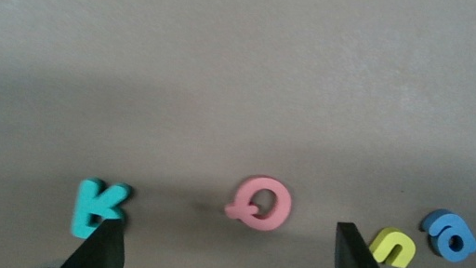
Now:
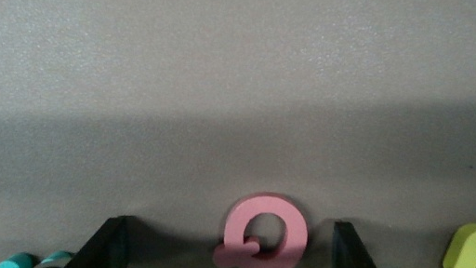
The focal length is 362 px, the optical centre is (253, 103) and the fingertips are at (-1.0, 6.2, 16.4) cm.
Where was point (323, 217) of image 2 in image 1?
[302, 200]
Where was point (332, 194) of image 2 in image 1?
[311, 187]
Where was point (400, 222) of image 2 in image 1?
[348, 216]
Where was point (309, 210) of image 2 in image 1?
[294, 194]
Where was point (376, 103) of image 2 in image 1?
[354, 136]
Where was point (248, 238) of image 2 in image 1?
[252, 203]
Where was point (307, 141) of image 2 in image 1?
[303, 151]
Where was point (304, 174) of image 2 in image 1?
[297, 170]
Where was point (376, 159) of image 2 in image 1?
[344, 172]
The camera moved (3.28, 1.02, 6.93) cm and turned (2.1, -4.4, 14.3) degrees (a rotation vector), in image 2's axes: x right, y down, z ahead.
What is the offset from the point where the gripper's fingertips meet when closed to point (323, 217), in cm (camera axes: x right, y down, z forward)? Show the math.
Same point in image 1: (302, 200)
Lens distortion: small
Without the rotation = (302, 200) rotated by (-2.1, 4.4, -14.3) degrees = (356, 197)
Disparity in x = 356 - 323 = 33 px
Pixels from centre = 356 - 253 = 103 px
Depth = (focal length * move right - pixels from centre * move ahead) / disparity = (362 * 3.28 - 103 * 6.93) / 33 = (1187.36 - 713.79) / 33 = 473.57 / 33 = 14.4 cm
Right of the camera = (x - centre x) * depth / focal length = (323 - 253) * 14.4 / 362 = 2.8 cm
Down from the camera = (y - centre y) * depth / focal length = (217 - 103) * 14.4 / 362 = 4.5 cm
From the fingertips = (right, down, depth) - fingertips = (2.8, 4.5, 14.4) - (-1.0, 6.2, 16.4) = (3.8, -1.7, -2.0) cm
Would closing now pinch that exact spot? maybe
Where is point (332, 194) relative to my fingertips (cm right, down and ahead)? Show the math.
Same point in image 1: (311, 187)
Lens distortion: small
Without the rotation = (311, 187) rotated by (-2.1, 4.4, -14.3) degrees = (362, 182)
Disparity in x = 362 - 332 = 30 px
Pixels from centre = 362 - 253 = 109 px
Depth = (focal length * move right - pixels from centre * move ahead) / disparity = (362 * 3.28 - 109 * 6.93) / 30 = (1187.36 - 755.37) / 30 = 431.99 / 30 = 14.4 cm
Right of the camera = (x - centre x) * depth / focal length = (332 - 253) * 14.4 / 362 = 3.1 cm
Down from the camera = (y - centre y) * depth / focal length = (194 - 103) * 14.4 / 362 = 3.6 cm
From the fingertips = (right, down, depth) - fingertips = (3.1, 3.6, 14.4) - (-1.0, 6.2, 16.4) = (4.1, -2.6, -2.0) cm
Would closing now pinch that exact spot? no
